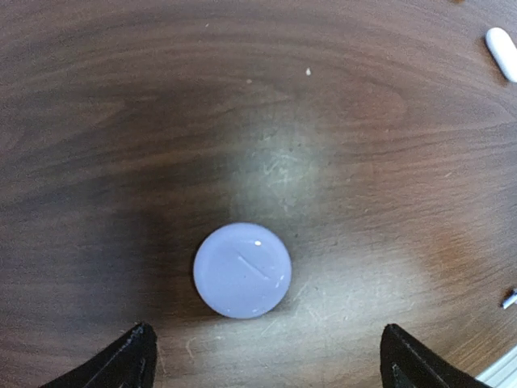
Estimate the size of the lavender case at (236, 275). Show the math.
Real size ≈ 4.9 cm
Opposite edges: (207, 305), (276, 236)
Size in the image = √((276 − 207)² + (305 − 236)²) = 98 px
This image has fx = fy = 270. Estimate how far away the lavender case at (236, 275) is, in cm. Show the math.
Depth = focal length × real size ÷ size in the image = 270 × 4.9 ÷ 98 = 13.5 cm
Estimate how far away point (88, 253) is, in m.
0.131
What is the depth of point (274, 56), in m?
0.154
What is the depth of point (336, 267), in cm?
15.7
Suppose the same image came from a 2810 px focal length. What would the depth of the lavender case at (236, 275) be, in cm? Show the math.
Depth = focal length × real size ÷ size in the image = 2810 × 4.9 ÷ 98 = 140.5 cm
